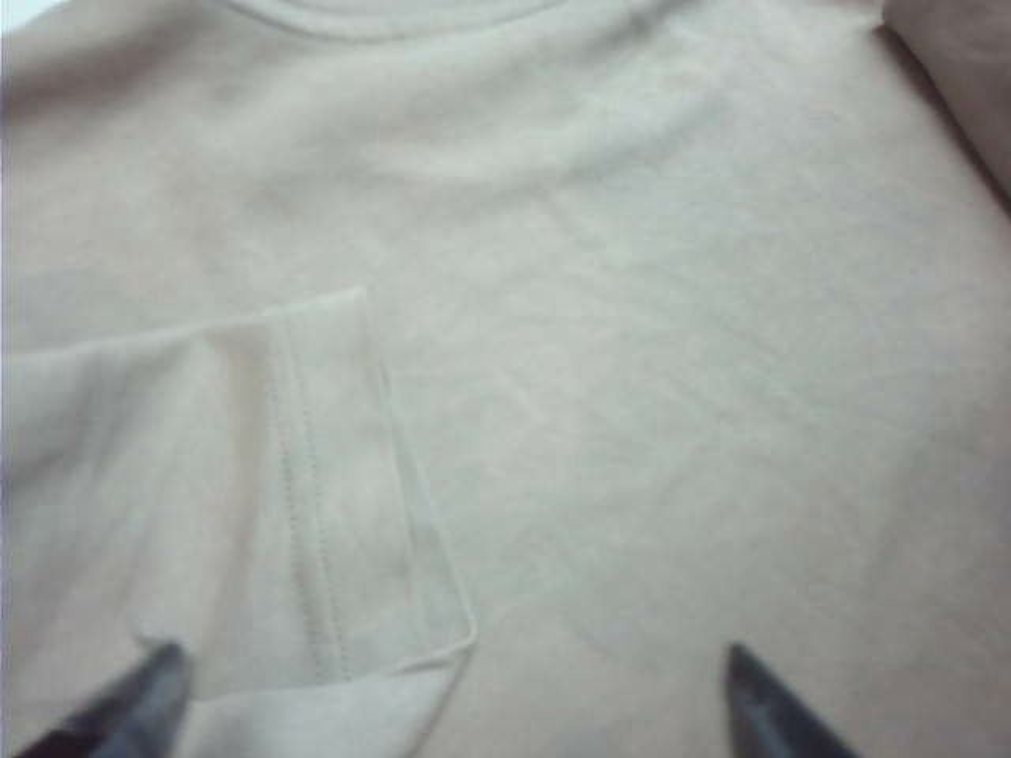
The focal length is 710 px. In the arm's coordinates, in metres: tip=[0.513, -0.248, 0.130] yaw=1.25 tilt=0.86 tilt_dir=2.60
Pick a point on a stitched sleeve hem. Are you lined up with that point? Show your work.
Stitched sleeve hem: pixel (308, 491)
Going straight down, the gripper lands at: (393, 648)
Gap right in the picture ≈ -0.023 m
Gap up in the picture ≈ 0.034 m
Picture right, in the arm's axes = (cos(yaw), sin(yaw)) = (cos(1.25), sin(1.25)) = (0.315, 0.949)
Picture up, in the arm's axes = (-sin(yaw), cos(yaw)) = (-0.949, 0.315)
Move = gap right * picture right + gap up * picture up = -0.023 * (0.315, 0.949) + 0.034 * (-0.949, 0.315) = (-0.040, -0.011) m
New position = tip + move = (0.513, -0.248) + (-0.040, -0.011) = (0.473, -0.259) m
Distance to move = sqrt((-0.040)^2 + (-0.011)^2) = 0.041 m
Lined up (within 0.02 m)? 0.041 >= 0.02, so no
